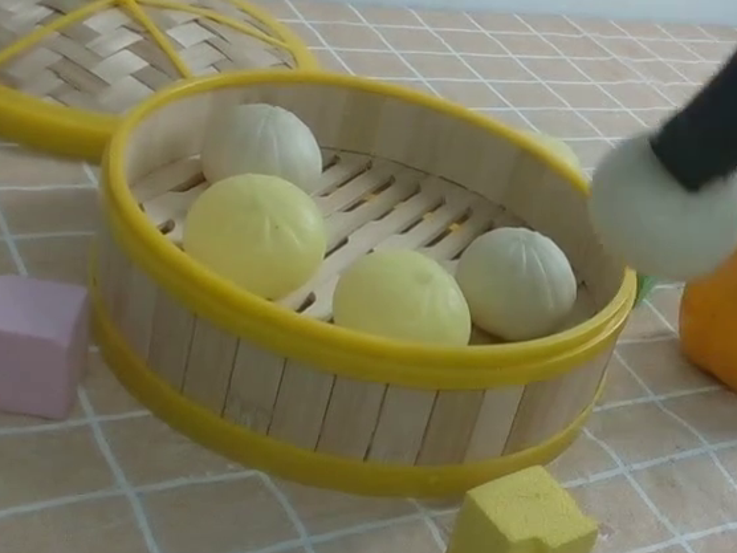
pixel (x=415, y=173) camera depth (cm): 59.7
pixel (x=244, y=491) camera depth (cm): 42.4
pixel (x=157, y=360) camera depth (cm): 44.3
